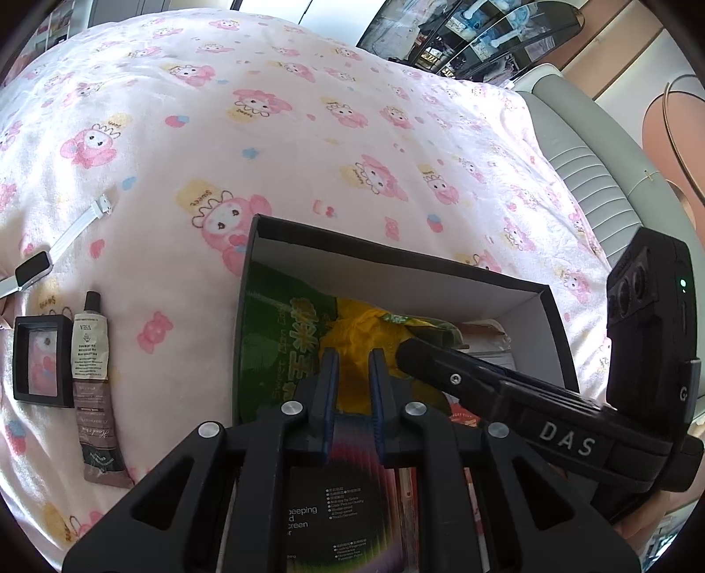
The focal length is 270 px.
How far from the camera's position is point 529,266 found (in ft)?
1.393

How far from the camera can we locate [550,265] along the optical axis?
43.6 centimetres

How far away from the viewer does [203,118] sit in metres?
0.248

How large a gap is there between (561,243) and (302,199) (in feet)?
1.832

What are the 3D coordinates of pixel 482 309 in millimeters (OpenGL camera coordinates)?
(136, -22, -255)

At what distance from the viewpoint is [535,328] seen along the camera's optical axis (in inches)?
9.92

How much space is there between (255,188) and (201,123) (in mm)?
130

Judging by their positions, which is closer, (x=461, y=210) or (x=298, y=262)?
(x=298, y=262)

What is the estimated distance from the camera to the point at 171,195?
0.196 m

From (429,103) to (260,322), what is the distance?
84.8cm

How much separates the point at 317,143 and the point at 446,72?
6.040 feet

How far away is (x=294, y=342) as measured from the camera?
0.163 meters

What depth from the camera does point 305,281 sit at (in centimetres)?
17.2

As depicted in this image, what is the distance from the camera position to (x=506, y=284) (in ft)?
0.711

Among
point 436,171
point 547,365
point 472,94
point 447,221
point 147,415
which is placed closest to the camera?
point 147,415

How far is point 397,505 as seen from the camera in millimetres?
141

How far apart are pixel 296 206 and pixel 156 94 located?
0.281m

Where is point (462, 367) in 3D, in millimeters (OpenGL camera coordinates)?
(50, -35, -110)

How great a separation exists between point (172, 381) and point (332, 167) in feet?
0.937

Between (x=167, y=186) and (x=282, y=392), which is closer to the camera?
(x=282, y=392)

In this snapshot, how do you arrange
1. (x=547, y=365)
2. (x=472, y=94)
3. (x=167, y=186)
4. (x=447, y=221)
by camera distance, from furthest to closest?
(x=472, y=94), (x=447, y=221), (x=547, y=365), (x=167, y=186)

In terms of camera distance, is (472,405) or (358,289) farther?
(358,289)

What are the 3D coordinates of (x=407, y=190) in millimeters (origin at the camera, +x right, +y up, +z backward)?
(82, 141, -370)
